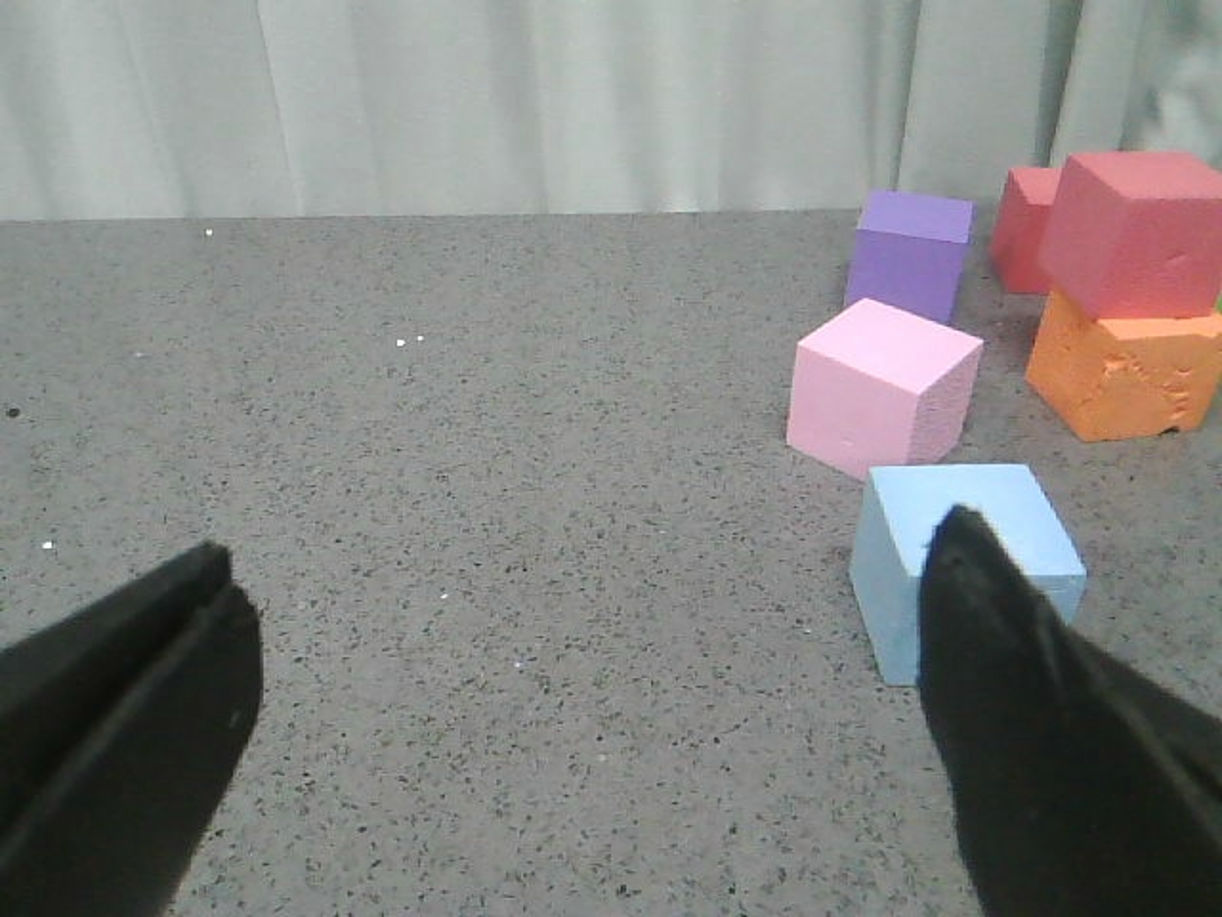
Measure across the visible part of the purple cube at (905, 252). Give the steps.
True size ≈ 5.9 cm
Edges: (856, 244), (963, 263)
Size in the image = √((963 − 856)² + (263 − 244)²) = 109 px
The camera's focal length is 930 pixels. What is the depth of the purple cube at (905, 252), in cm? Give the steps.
Distance = focal length × true size ÷ size in the image = 930 × 5.9 ÷ 109 = 50.3 cm
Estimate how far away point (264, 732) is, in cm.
33.8
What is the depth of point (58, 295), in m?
0.61
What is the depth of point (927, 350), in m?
0.43
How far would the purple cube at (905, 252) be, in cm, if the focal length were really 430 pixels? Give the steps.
Distance = focal length × true size ÷ size in the image = 430 × 5.9 ÷ 109 = 23.3 cm
